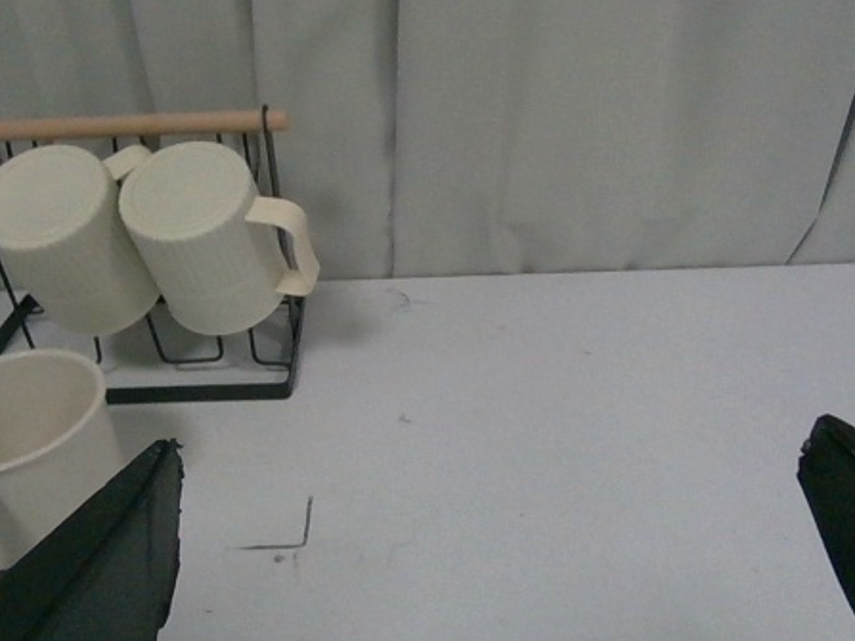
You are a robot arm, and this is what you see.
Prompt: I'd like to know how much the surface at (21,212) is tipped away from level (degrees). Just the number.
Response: 30

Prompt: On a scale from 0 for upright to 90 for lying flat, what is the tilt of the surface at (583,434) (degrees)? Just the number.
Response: 90

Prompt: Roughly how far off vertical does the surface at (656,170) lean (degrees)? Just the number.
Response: 9

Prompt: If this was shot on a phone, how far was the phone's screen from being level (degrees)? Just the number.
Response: 55

